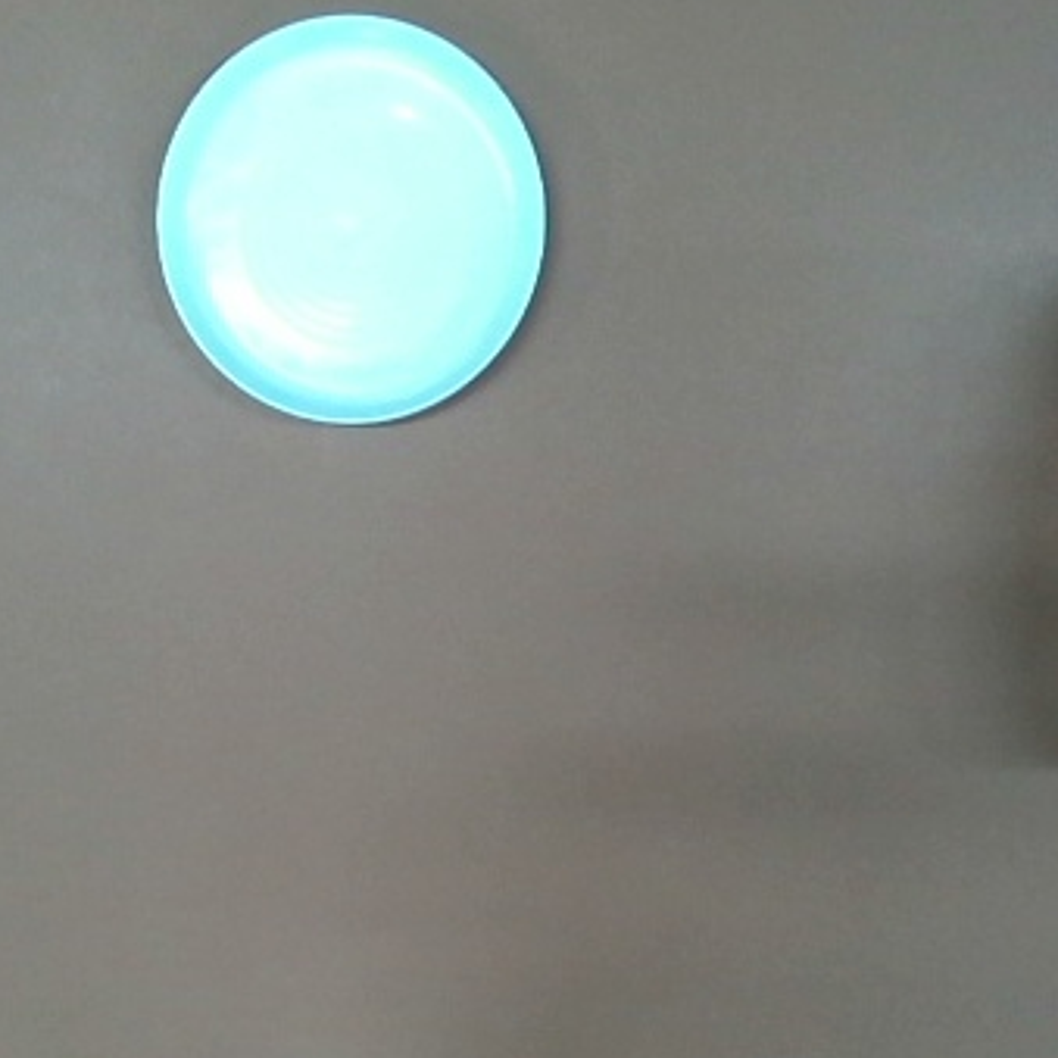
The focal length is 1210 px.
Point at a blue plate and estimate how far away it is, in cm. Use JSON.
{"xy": [354, 182], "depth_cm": 58.2}
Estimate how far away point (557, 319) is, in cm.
59.6
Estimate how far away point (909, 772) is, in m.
0.64
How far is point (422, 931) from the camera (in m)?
0.67
